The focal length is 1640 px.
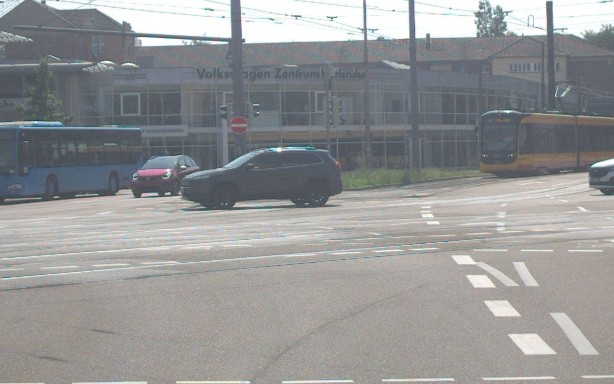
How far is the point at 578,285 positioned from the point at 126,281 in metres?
5.28

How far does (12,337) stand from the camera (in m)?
13.8

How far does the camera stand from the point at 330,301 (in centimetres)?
1717

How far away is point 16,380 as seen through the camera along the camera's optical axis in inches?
448

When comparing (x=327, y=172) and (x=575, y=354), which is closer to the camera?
(x=575, y=354)

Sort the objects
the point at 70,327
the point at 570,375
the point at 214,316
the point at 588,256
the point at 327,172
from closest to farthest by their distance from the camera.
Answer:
the point at 570,375 → the point at 70,327 → the point at 214,316 → the point at 588,256 → the point at 327,172

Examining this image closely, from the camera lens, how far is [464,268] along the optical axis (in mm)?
20748

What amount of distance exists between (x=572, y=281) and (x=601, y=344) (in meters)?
5.74

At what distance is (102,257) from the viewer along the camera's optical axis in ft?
79.4

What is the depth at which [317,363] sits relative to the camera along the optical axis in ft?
40.5

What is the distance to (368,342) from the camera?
13782mm

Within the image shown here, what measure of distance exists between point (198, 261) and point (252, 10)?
33.4 m

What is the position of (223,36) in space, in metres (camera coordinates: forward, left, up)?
(55.88, 2.87, 5.29)

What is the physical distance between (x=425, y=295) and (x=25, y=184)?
4504 centimetres

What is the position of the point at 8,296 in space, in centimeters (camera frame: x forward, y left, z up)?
(1742, 317, -110)

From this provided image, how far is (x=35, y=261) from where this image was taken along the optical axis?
23.3 meters

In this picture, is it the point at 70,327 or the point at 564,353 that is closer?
the point at 564,353

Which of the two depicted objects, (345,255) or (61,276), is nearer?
(61,276)

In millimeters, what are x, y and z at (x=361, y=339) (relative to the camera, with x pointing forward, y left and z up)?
(13963, -465, -1250)

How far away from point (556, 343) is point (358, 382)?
2.78 meters

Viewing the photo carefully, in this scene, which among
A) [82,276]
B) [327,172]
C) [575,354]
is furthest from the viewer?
[327,172]

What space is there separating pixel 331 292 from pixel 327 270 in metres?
2.68

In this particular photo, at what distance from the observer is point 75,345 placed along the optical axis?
529 inches
